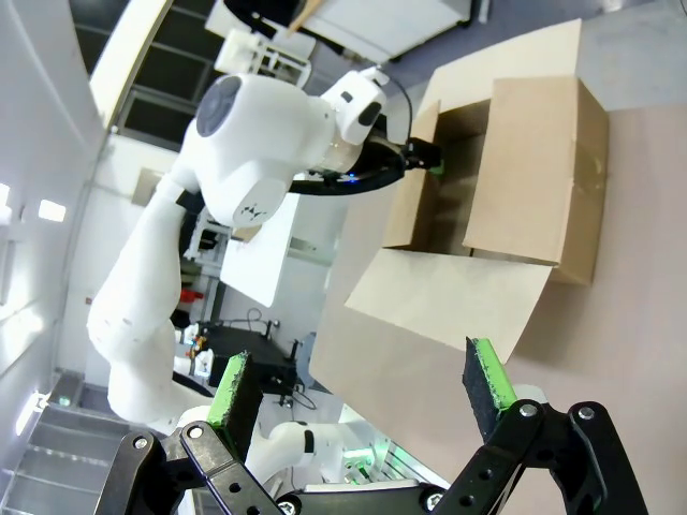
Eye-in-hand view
How far from the camera would you say pixel [32, 379] is?
322.1 cm

Tell me: pixel [403, 409] or pixel [551, 396], which is nearer the camera?
pixel [551, 396]

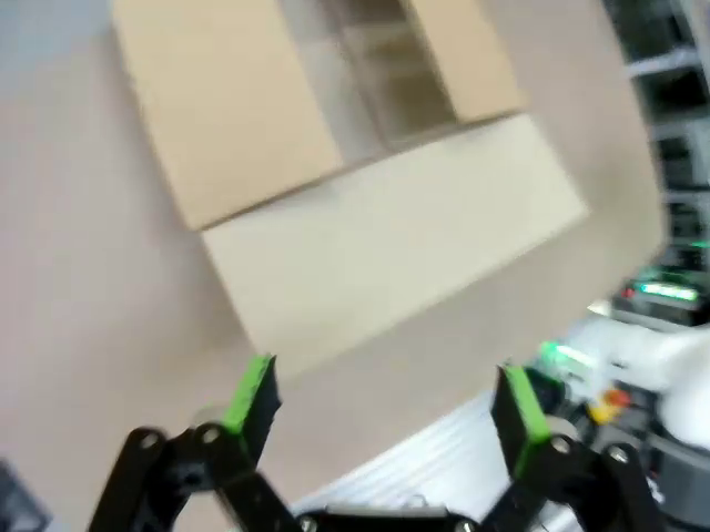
How far from the camera would you say pixel [143, 316] is?
37.4 cm

Tell me: pixel [120, 228] or pixel [427, 452], which is nearer the camera?
pixel [120, 228]

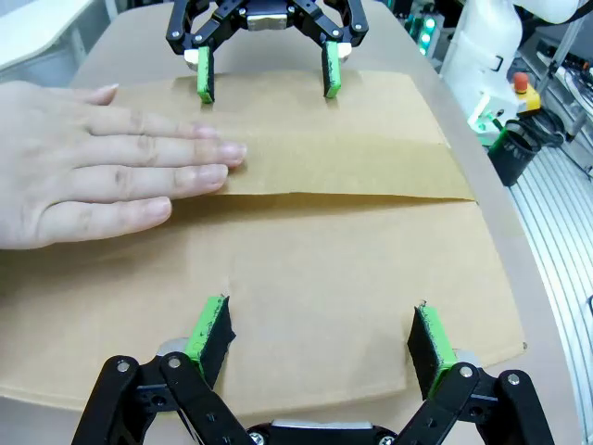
How far from the camera would you say pixel [359, 185] is?
19.1 cm

Tell me: pixel [526, 304] or pixel [318, 406], which is nearer the camera?
pixel [318, 406]

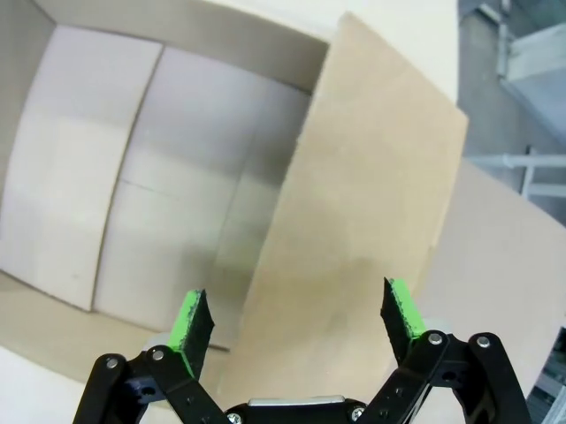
How far from the camera would you say pixel [274, 109] is?
26.2 cm

Tell me: pixel [440, 195] or pixel [531, 47], which is nearer the camera?
pixel [440, 195]

